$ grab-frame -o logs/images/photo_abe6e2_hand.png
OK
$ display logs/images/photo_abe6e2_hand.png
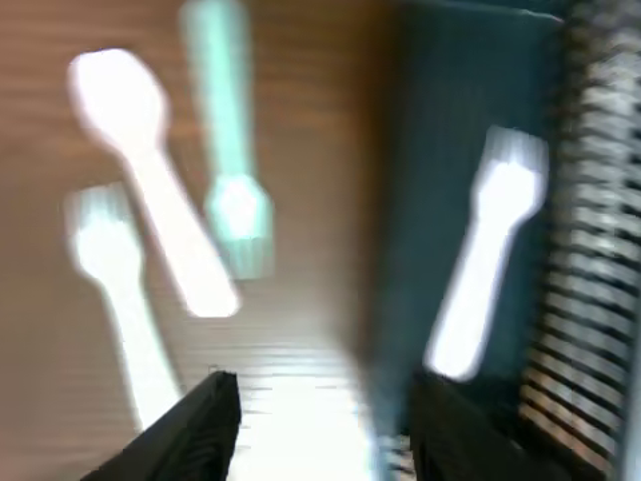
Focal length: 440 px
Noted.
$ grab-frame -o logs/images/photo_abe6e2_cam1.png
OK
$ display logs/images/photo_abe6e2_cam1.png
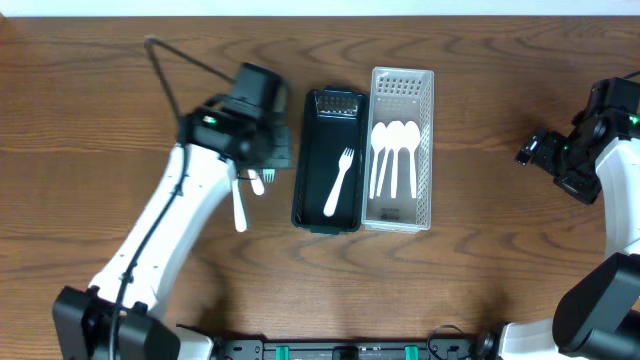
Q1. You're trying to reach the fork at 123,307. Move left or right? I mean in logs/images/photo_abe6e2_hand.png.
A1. left

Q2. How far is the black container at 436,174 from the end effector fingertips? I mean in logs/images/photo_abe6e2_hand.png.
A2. 8.0 inches

